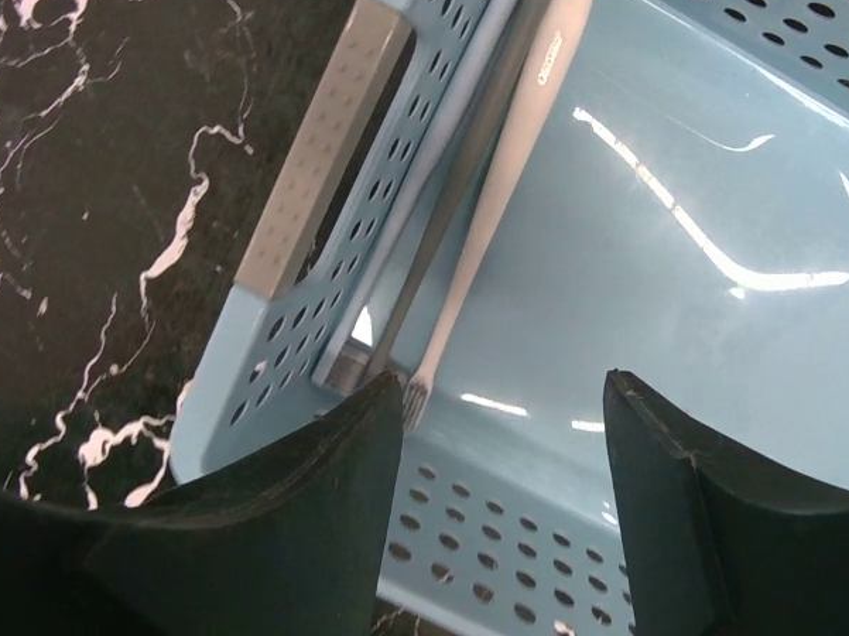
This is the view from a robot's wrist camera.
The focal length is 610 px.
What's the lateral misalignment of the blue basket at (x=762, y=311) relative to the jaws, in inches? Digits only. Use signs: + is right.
+4.0
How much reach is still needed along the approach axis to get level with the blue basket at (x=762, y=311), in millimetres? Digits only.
68
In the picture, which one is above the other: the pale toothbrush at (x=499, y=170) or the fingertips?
the pale toothbrush at (x=499, y=170)
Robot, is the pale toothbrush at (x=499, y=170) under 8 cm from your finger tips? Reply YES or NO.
NO
